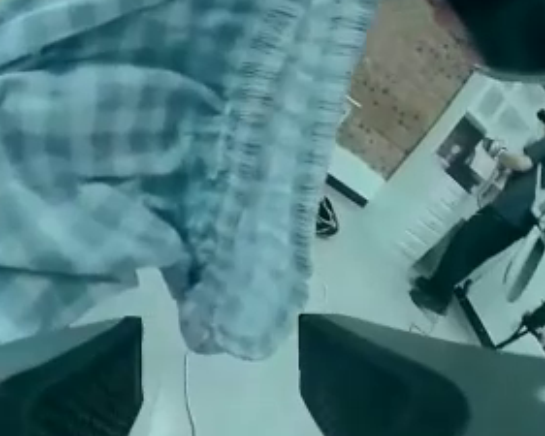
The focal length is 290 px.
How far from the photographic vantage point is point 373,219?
2596 mm

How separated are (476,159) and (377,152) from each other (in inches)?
34.38

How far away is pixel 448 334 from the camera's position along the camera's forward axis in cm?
194.3

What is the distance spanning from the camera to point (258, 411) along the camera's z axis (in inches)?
29.75

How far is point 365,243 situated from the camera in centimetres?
216.9

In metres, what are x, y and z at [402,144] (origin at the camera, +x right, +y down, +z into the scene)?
(1.192, -0.637, 2.563)

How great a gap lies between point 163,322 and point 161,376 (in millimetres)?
158

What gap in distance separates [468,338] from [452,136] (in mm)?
1609

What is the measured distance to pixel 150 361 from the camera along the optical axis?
672 millimetres

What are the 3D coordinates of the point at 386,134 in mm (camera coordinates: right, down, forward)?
(1035, -716, 2522)

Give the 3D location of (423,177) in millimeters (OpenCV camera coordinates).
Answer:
(1234, -302, 2305)

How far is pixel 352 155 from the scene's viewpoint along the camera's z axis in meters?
2.62

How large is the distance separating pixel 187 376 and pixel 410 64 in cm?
262.4

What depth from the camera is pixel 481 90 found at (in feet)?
6.67

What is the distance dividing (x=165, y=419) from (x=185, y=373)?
0.438 feet

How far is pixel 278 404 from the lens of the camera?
810mm

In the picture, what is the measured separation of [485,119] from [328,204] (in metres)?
1.62

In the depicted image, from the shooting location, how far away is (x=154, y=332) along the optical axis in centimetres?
73.7
